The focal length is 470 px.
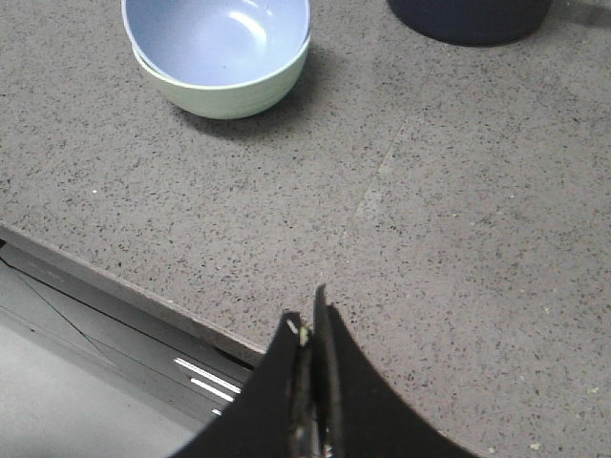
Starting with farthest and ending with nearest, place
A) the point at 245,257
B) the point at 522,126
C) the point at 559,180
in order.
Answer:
the point at 522,126 → the point at 559,180 → the point at 245,257

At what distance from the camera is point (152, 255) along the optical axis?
1.021 feet

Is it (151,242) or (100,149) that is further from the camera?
(100,149)

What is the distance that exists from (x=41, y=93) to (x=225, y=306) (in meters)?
0.262

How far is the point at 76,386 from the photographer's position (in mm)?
1113

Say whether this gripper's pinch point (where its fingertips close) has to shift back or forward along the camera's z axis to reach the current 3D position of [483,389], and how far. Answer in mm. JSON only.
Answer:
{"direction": "forward", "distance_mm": 143}

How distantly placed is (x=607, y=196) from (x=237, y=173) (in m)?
0.265

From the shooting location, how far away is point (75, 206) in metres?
0.335

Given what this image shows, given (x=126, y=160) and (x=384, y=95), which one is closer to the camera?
(x=126, y=160)

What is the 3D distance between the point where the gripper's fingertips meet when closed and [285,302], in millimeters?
176

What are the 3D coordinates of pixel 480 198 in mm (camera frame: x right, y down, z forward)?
(126, -13, 335)

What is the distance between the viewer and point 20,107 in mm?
393

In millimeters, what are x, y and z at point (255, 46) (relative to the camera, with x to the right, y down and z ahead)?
(-41, -149, 409)

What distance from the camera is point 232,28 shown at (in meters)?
0.410

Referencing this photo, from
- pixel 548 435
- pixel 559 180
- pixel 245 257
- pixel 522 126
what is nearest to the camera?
pixel 548 435

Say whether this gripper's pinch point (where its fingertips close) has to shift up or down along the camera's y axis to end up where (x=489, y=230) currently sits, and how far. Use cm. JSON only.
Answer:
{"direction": "up", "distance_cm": 2.3}

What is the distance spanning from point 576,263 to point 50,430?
114.9 centimetres

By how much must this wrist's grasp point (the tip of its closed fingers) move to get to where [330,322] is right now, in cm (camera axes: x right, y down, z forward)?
(0.3, -0.9, -1.3)

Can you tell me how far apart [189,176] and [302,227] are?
3.76 inches

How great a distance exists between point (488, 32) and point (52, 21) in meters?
0.411

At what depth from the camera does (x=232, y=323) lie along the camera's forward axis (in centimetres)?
28.3

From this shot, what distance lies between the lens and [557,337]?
0.276m

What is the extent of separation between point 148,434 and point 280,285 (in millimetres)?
928

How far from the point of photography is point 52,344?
1.170 meters

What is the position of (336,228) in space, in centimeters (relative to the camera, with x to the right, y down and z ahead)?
(2.3, 0.7, 32.2)

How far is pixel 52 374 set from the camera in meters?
1.131

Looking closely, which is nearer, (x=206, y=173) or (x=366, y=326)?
(x=366, y=326)
